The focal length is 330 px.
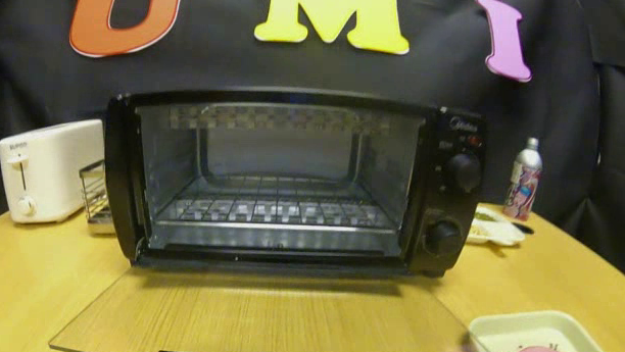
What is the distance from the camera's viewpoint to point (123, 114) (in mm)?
222

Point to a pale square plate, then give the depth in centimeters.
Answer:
(505,332), 21.1 centimeters

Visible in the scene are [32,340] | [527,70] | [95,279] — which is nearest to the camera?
[32,340]

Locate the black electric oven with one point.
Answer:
(290, 184)

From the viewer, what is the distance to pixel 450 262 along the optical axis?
269 mm

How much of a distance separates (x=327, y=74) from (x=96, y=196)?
46.7cm

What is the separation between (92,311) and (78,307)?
0.018 metres

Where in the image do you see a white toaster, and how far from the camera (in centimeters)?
[50, 168], 33.7 centimeters

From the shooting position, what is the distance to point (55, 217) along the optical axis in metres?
0.350

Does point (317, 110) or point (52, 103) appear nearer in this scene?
point (317, 110)

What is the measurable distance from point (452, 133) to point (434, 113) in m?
0.023

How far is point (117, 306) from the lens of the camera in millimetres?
212

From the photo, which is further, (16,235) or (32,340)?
(16,235)

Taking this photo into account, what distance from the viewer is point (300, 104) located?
0.233m

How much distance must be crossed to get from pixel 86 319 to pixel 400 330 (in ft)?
0.826

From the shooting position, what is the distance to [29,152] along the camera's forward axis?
1.022 ft

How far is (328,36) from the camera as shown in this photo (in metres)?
0.599

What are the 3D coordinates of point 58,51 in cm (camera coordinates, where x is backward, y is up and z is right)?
(-50.7, 36.3, -52.4)

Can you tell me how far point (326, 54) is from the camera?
0.606 meters

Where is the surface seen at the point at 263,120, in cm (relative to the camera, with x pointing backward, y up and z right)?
(-25.3, 5.0, -3.7)
